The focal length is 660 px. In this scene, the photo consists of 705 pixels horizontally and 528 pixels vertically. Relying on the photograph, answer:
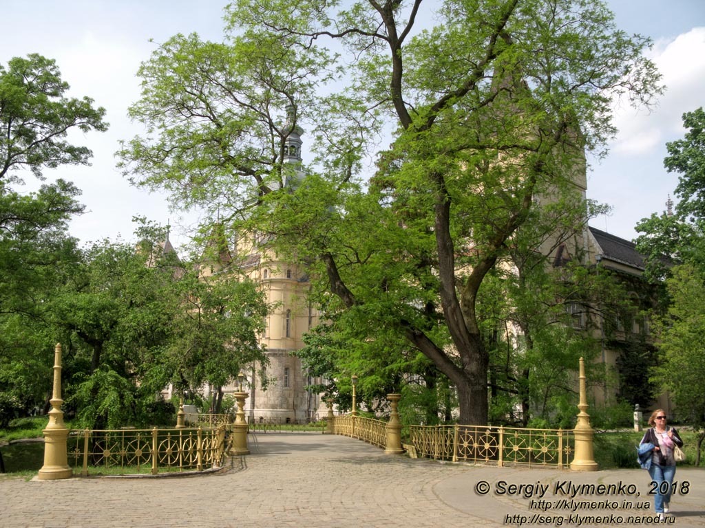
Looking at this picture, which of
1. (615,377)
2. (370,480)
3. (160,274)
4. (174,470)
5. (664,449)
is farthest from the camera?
(160,274)

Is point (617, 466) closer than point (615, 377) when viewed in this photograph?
Yes

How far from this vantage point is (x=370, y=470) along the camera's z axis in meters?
16.0

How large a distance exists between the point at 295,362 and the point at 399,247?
45.5m

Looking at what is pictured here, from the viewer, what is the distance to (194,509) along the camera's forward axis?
10156 mm

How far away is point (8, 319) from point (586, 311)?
2297 cm

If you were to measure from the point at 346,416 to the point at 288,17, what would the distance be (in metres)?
18.3

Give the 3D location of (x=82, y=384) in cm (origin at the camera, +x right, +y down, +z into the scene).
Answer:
(-968, 434, 2380)

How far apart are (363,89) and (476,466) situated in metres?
11.4

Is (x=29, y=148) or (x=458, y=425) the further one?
(x=29, y=148)

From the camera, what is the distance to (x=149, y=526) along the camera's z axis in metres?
8.64

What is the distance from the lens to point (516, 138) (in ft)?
59.3

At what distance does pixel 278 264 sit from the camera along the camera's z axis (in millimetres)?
21422

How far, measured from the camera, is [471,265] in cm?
2464

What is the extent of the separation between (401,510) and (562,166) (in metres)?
12.2

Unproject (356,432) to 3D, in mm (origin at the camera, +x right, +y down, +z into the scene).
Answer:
(162, 7216, 28391)

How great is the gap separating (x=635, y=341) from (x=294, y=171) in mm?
37296

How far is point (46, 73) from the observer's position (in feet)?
77.8

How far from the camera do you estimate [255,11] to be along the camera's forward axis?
19.6m

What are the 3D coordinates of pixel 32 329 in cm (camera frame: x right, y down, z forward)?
(-1231, 253, 2550)

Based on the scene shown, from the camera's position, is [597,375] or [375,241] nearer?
[375,241]

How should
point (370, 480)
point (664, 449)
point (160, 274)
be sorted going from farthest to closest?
point (160, 274), point (370, 480), point (664, 449)

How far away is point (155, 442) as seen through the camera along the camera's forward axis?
15062mm
